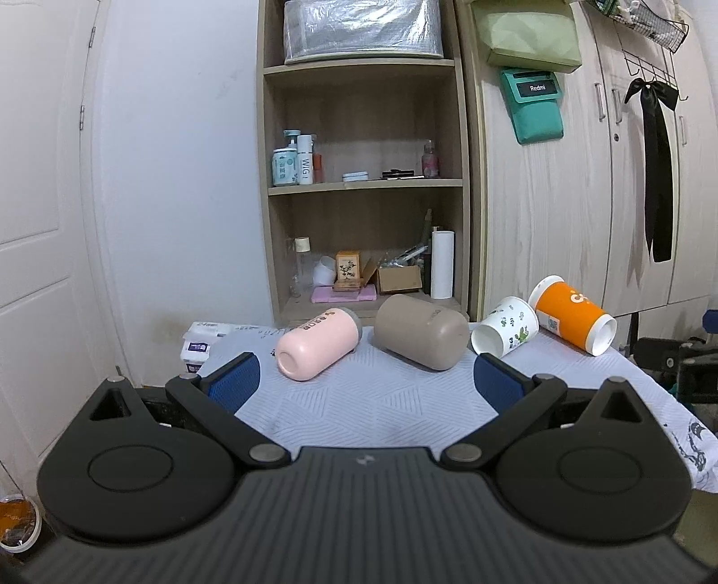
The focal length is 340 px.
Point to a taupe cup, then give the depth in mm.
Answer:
(419,330), 384 mm

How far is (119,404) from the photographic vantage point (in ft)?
0.240

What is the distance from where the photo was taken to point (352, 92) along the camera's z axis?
92.5cm

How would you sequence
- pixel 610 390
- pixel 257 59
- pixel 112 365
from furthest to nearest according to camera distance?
pixel 112 365
pixel 257 59
pixel 610 390

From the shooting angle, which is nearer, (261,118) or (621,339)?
(261,118)

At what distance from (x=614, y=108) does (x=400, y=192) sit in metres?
0.705

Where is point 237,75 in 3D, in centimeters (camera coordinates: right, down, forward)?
(-44.6, -71.7, 97.2)

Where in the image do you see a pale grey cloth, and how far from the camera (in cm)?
(378,405), 33.6 cm

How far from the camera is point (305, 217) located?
40.59 inches

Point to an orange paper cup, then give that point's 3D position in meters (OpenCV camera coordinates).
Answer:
(572, 320), at (0.295, 0.061, 0.404)

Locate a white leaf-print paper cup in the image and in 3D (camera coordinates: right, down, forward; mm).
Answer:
(505, 325), at (181, 60, 395)

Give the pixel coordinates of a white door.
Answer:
(40, 225)

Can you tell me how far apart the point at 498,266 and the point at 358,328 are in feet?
1.454

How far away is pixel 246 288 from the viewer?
117.7 centimetres

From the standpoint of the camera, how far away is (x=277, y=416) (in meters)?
0.316

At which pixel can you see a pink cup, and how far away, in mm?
(317, 343), 382 mm

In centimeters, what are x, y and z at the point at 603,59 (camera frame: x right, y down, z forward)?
(64.9, -58.8, 57.7)

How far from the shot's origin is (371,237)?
1054 mm

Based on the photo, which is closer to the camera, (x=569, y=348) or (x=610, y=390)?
(x=610, y=390)

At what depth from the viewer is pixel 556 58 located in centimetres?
50.1

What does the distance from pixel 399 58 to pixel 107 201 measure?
47.93 inches

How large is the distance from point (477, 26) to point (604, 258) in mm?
653

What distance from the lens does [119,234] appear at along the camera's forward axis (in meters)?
1.098
